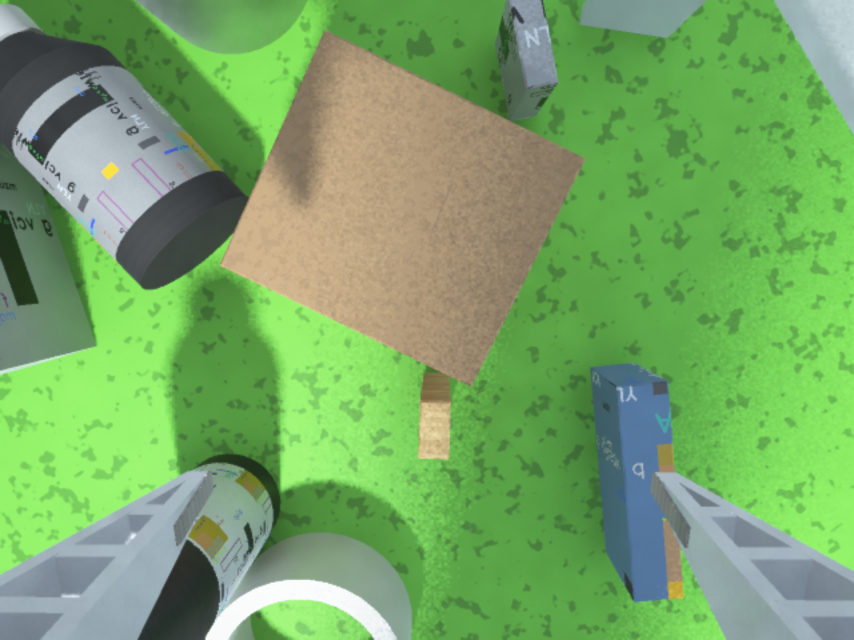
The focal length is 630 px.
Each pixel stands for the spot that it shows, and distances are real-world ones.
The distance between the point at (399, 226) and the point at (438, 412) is 3.1 in.
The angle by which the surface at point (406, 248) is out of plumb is 90 degrees.
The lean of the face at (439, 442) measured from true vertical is 90 degrees.
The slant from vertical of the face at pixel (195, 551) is 1 degree.
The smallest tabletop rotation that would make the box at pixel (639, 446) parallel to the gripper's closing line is 84 degrees.
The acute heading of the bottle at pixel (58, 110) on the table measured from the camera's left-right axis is 47 degrees.
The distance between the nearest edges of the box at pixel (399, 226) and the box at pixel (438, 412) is 0.5 in.
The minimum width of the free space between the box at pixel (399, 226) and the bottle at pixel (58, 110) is 0.8 in.
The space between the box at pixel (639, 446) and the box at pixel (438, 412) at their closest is 2.8 in.
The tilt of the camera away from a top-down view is 6 degrees.
